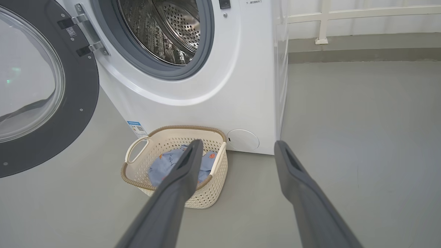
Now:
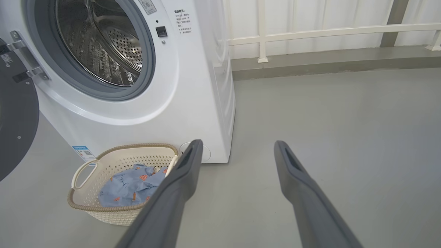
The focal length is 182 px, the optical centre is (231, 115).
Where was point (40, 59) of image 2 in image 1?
[101, 33]
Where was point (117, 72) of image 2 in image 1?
[169, 50]
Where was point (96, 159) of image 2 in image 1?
[148, 136]
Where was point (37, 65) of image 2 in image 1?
[98, 39]
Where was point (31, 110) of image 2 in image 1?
[92, 85]
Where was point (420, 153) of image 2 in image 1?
out of view
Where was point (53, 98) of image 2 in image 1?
[112, 73]
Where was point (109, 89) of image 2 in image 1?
[163, 67]
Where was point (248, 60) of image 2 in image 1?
[303, 40]
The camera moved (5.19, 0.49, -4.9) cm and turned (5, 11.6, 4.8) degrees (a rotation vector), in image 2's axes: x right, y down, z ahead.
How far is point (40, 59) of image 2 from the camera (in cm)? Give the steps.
In image 1: (101, 33)
Lens distortion: too large to triangulate
Depth ≈ 45.2 cm
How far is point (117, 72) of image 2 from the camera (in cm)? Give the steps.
In image 1: (169, 50)
Lens distortion: small
With the camera's turn undone = (169, 50) rotated by (-5, -11.6, -4.8) degrees = (121, 69)
Parallax in x = 121 - 117 = 4 px, too small to triangulate
Depth ≈ 59.1 cm
